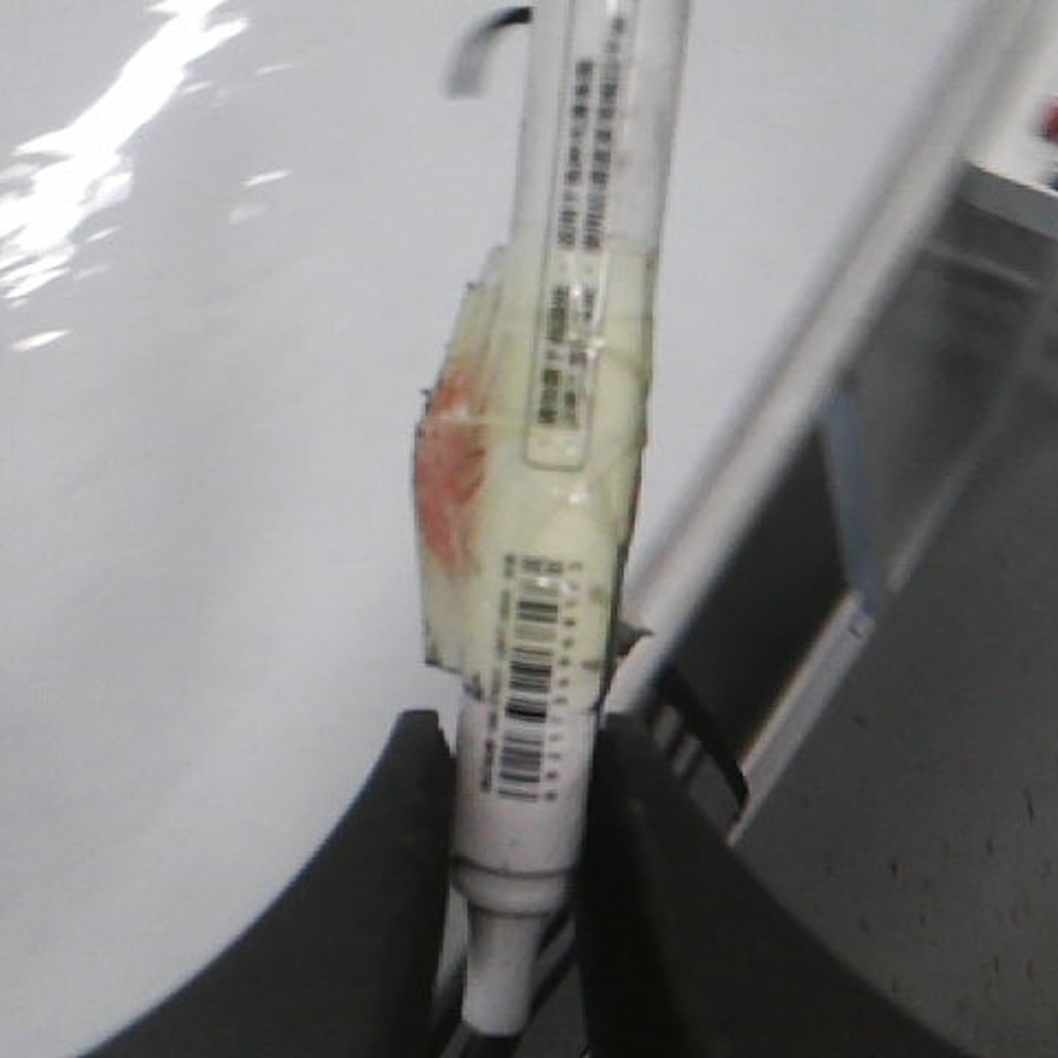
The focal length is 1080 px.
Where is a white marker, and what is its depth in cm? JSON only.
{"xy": [530, 446], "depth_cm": 9.3}
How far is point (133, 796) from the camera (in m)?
0.22
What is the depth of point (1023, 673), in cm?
103.4
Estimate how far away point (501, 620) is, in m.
0.10
